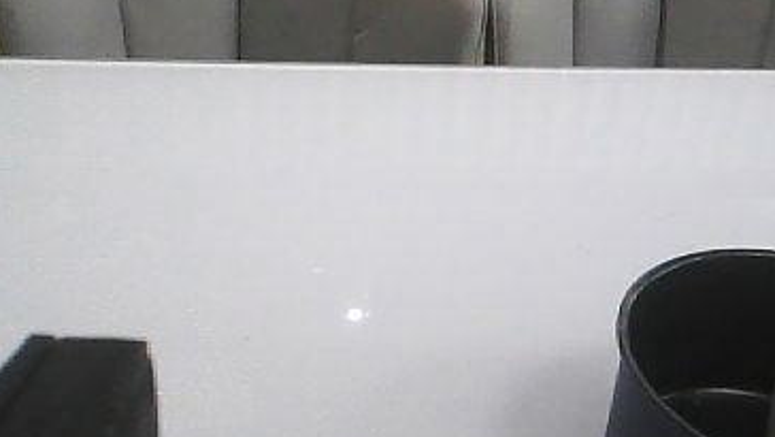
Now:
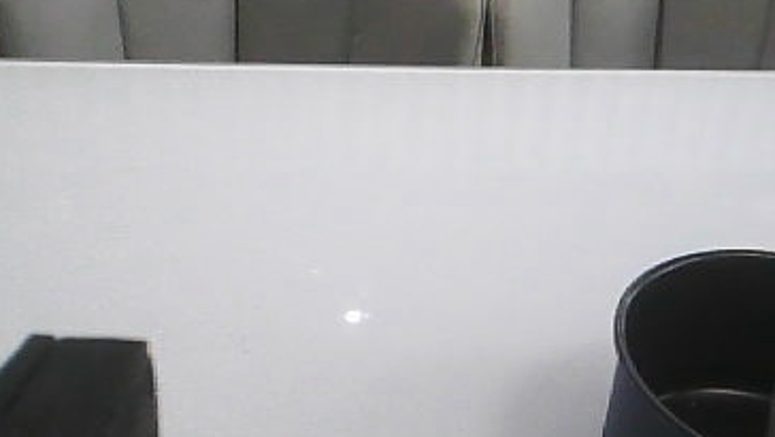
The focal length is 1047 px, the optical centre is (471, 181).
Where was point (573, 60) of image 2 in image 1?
[576, 59]
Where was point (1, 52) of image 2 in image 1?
[2, 50]
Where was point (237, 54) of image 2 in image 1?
[239, 52]
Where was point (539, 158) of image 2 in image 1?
[541, 157]
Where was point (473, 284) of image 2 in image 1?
[475, 283]
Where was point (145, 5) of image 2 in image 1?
[147, 3]
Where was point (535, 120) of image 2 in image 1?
[537, 119]
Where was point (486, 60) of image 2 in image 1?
[488, 59]
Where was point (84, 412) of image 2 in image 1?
on the gripper
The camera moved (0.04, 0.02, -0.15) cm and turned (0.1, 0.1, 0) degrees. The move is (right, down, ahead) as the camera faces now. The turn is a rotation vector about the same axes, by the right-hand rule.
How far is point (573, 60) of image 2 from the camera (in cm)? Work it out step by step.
Match in image 1: (576, 59)
Lens distortion: small
With the camera's turn undone = (576, 59) rotated by (-0.1, -0.1, 0) degrees = (574, 61)
Parallax in x = 574 − 573 = 1 px, too small to triangulate
Depth ≈ 119.9 cm
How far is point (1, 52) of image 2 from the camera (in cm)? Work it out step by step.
Match in image 1: (2, 50)
Lens distortion: small
With the camera's turn undone = (2, 50) rotated by (-0.1, -0.1, 0) degrees = (0, 52)
Parallax in x = 0 − 1 = -1 px, too small to triangulate
Depth ≈ 94.4 cm
